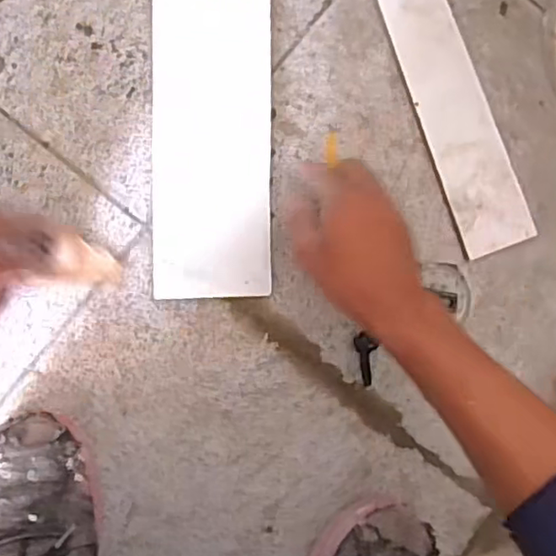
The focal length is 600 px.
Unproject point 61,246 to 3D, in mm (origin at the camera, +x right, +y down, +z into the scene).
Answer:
(-185, -27, 491)

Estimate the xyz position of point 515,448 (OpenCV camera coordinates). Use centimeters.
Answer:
(13.5, 9.6, 37.2)

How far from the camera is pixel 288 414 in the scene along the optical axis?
53.7 centimetres

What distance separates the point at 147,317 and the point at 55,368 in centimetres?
8.8

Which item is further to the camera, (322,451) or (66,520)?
(322,451)

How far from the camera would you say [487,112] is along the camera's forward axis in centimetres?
55.8

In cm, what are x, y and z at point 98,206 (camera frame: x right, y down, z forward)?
(-15.7, -6.2, 50.1)

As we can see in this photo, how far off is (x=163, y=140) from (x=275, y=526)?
1.134 ft

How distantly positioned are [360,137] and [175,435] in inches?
12.21

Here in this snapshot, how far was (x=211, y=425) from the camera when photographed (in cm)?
52.1

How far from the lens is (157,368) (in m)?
0.51

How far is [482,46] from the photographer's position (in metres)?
0.56

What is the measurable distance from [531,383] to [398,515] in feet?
0.56

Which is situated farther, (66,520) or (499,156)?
(499,156)

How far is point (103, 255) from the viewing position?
502mm

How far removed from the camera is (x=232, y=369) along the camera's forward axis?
1.726 ft

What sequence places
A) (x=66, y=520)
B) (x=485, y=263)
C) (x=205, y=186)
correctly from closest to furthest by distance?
(x=66, y=520)
(x=205, y=186)
(x=485, y=263)

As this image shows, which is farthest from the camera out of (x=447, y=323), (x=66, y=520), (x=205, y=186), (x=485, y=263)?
(x=485, y=263)

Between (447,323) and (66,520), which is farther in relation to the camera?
(66,520)

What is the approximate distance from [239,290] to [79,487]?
0.20 m

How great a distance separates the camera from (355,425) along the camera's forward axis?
21.93 inches

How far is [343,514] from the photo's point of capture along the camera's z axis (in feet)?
1.76

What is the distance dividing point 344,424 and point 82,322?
245 mm
